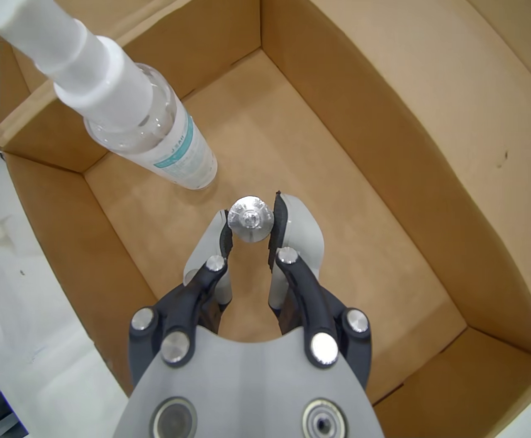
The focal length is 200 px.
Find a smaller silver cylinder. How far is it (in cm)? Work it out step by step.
Pixel: (251, 219)
Edge pixels: (234, 203), (267, 235)
Apparent span = √((267 - 234)² + (235 - 203)²) = 46 px
Physical span ≈ 2.6 cm
Depth = focal length · physical span / apparent span = 200 · 2.6 / 46 = 11.3 cm
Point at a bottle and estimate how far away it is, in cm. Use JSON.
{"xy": [133, 113], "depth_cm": 7.1}
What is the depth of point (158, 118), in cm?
8.0
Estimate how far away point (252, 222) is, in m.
0.109
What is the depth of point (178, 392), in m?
0.047
